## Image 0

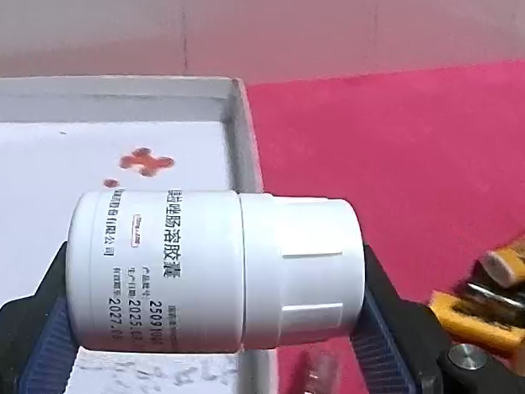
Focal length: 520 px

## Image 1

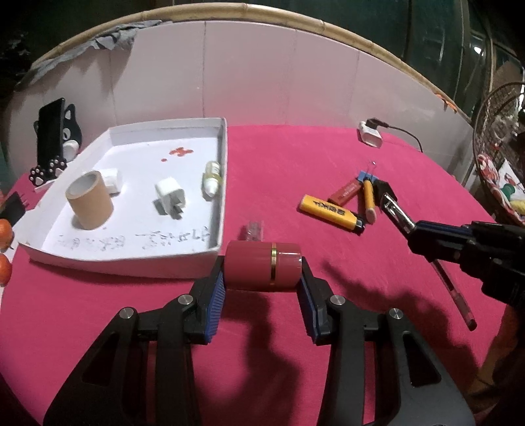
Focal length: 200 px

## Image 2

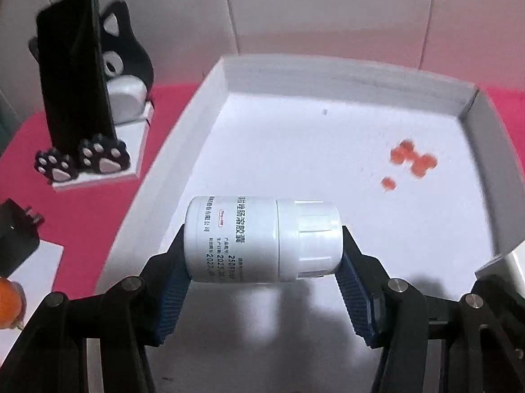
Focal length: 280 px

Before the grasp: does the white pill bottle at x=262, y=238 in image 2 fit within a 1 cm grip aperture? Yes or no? No
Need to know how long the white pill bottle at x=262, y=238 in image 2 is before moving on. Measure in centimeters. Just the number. 5.7
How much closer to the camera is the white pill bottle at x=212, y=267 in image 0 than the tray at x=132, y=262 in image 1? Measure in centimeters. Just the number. 3.0
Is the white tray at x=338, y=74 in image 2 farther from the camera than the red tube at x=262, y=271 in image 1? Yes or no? Yes
